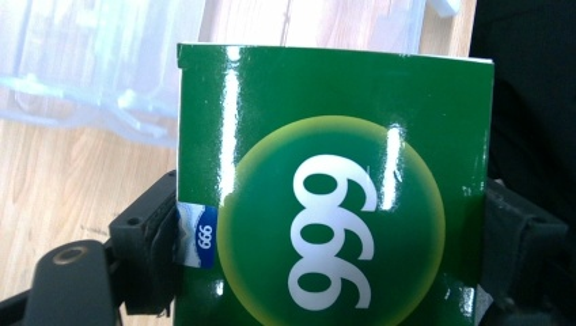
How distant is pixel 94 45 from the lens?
0.967 ft

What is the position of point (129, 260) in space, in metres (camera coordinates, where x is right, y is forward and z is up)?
(-0.035, 0.065, -0.022)

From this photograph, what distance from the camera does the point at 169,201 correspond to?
7.5cm

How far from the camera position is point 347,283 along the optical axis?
7.3cm

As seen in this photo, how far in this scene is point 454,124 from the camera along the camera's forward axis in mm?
71

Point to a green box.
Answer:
(333, 190)

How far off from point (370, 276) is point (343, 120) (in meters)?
0.039

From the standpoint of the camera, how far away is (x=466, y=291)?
0.073 metres

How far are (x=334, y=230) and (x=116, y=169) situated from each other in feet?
0.908

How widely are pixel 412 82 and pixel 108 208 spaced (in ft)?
0.989

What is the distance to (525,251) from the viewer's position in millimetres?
63

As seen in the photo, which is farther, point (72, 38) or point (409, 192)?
point (72, 38)

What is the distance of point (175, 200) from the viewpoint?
76 millimetres

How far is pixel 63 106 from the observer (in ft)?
0.953

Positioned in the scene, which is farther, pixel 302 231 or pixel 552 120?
pixel 552 120

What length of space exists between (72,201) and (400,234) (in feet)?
1.057

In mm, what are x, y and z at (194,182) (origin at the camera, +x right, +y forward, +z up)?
(-23, 74, -5)

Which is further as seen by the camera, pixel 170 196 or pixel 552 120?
pixel 552 120
